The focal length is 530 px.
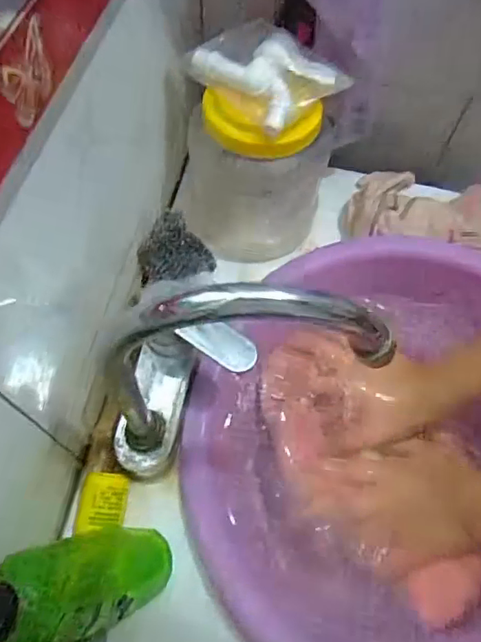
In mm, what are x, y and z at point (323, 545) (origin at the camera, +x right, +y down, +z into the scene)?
(69, 172, 451)

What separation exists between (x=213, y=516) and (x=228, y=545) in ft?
0.080

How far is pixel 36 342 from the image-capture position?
46.2 centimetres

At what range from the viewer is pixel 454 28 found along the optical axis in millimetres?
495

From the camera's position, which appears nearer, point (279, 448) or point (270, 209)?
point (279, 448)

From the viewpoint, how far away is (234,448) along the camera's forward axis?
478mm

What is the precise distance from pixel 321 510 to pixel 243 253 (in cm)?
25.1

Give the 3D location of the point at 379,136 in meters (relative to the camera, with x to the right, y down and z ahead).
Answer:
(0.174, -0.231, 0.614)

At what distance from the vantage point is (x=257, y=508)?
1.525ft

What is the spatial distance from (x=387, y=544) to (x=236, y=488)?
12.7cm

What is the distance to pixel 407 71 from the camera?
1.764 ft

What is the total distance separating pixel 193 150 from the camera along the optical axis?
1.702 feet

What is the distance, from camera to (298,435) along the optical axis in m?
0.479

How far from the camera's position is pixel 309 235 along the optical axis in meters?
0.560

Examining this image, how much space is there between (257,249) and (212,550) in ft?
0.907

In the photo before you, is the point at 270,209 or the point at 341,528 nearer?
the point at 341,528

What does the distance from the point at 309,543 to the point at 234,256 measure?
270 millimetres

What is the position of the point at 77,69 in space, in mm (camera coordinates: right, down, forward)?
(-94, -149, 296)

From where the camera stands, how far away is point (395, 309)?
1.715 ft

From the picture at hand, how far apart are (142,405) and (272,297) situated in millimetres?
236

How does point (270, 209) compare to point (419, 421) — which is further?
point (270, 209)
